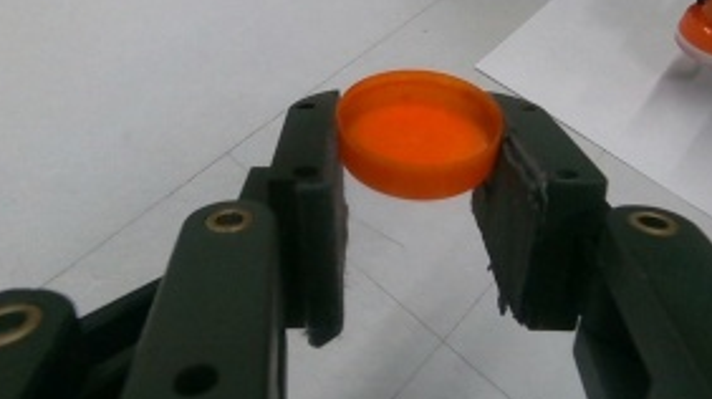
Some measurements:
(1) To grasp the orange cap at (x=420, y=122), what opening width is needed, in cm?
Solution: 3.0 cm.
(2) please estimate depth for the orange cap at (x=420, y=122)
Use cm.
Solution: 10.5 cm.
